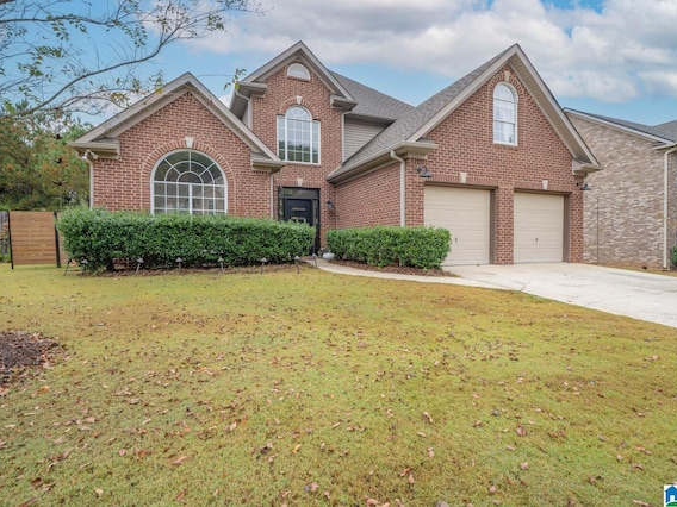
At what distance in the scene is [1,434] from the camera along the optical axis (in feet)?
8.05

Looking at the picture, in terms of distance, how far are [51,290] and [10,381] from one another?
17.0 ft

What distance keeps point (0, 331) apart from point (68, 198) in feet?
73.9

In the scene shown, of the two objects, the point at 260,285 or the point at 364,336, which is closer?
the point at 364,336

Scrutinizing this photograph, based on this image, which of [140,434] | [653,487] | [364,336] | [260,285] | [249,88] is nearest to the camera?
[653,487]

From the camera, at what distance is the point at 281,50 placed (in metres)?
15.0

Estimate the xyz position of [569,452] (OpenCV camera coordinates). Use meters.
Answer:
(1.44, 1.25, 2.35)

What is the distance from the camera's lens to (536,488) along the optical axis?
2036mm

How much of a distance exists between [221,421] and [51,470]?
3.10 feet

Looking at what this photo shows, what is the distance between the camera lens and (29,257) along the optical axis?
1255 centimetres

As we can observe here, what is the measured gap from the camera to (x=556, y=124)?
13.4 m

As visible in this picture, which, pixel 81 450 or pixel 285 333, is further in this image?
pixel 285 333

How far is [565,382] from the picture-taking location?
11.1 feet

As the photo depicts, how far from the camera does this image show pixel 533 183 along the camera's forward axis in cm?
1306

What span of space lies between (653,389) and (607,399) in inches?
22.2

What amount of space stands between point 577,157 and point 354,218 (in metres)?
8.48

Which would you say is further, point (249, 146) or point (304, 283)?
point (249, 146)

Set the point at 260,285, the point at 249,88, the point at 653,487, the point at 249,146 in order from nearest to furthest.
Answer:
1. the point at 653,487
2. the point at 260,285
3. the point at 249,146
4. the point at 249,88

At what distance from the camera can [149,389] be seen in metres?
3.14

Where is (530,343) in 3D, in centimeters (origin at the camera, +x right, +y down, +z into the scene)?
(232, 108, 454)

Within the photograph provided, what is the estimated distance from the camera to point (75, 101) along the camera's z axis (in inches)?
162

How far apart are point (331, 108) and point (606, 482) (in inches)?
632

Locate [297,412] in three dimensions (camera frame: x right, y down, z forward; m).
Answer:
(-0.30, 1.17, 2.78)
